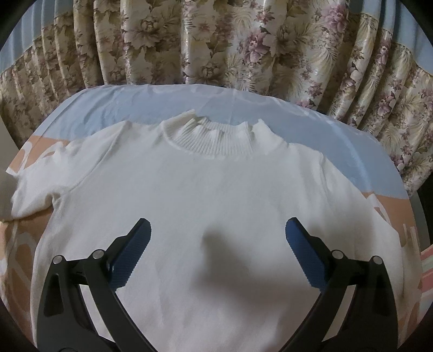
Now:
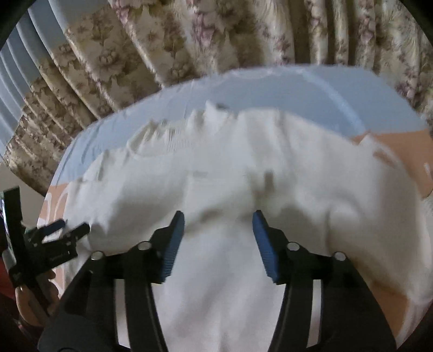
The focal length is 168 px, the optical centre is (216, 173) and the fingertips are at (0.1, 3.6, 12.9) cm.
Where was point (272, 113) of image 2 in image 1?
[318, 154]
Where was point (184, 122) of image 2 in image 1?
[234, 129]
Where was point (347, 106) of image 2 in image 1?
[361, 166]
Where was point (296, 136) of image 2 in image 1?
[331, 179]
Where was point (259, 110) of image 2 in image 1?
[304, 146]
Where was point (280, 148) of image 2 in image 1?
[322, 185]
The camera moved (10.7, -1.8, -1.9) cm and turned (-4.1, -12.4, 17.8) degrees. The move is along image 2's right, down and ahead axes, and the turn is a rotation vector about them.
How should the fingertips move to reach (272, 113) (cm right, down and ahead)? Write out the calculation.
Same point in image 1: (318, 154)
Lens distortion: too large to triangulate
Depth by eye ≈ 20.0 cm
Right of the camera ≈ 7.2 cm
Down from the camera ≈ -7.8 cm
From the fingertips = (right, down, depth) - fingertips = (7.2, -7.8, 20.0) - (0.1, 3.6, 12.9) = (7.1, -11.4, 7.1) cm
Would the fingertips close on that exact spot? no
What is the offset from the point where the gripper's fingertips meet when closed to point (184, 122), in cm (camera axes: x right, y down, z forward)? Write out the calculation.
Same point in image 1: (234, 129)
Lens distortion: small
Without the rotation = (234, 129) rotated by (4.1, 12.4, -17.8) degrees = (255, 105)
Parallax in x = 255 - 184 = 71 px
Pixels from centre = 255 - 216 = 39 px
Depth = (focal length × move right - pixels from centre × move ahead) / parallax = (168 × 10.7 - 39 × (-1.9)) / 71 = (1797.6 - (-74.1)) / 71 = 1871.7 / 71 = 26.4 cm
Right of the camera ≈ -5.3 cm
Down from the camera ≈ -8.4 cm
From the fingertips = (right, down, depth) - fingertips = (-5.3, -8.4, 26.4) - (0.1, 3.6, 12.9) = (-5.4, -12.0, 13.5) cm
Would the fingertips close on that exact spot? no
